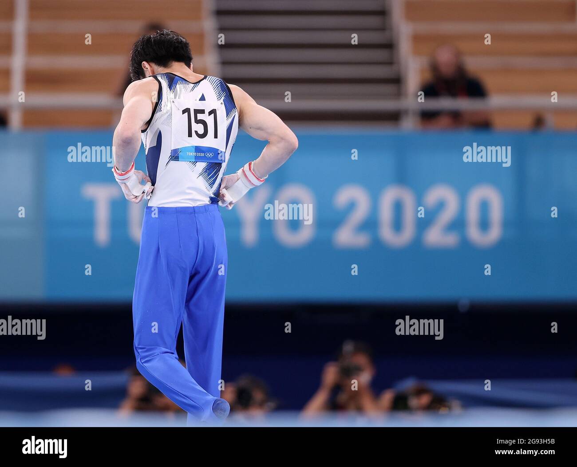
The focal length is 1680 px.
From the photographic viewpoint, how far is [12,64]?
1423cm

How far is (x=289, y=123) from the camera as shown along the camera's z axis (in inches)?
516

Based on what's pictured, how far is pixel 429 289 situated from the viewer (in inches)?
468

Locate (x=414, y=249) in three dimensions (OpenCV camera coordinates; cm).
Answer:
(89, 11, 1185)

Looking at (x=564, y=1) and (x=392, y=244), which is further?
(x=564, y=1)

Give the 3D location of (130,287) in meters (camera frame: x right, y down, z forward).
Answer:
(-1.10, 0.37, 11.65)

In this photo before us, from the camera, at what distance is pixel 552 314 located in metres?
12.9

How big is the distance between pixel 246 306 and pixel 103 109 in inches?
67.8

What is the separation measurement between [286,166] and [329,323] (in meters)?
1.50

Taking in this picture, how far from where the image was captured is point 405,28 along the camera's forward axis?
15.3 m

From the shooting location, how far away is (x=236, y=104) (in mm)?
8328

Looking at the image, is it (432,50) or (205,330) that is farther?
(432,50)

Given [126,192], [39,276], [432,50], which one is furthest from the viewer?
[432,50]

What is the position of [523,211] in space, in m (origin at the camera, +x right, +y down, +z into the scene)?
(1.66, -0.15, 11.84)

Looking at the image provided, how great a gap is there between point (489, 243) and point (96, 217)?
9.08 ft

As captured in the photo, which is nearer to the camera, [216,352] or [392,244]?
[216,352]

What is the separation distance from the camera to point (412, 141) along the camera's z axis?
11.7 metres

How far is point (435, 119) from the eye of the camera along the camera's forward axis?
12039mm

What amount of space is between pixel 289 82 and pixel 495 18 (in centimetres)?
290

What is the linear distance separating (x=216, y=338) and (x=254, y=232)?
3.59m

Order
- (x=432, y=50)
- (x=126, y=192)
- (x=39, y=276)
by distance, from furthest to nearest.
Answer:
(x=432, y=50)
(x=39, y=276)
(x=126, y=192)

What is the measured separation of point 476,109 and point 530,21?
548cm

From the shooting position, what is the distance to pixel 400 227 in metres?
11.8
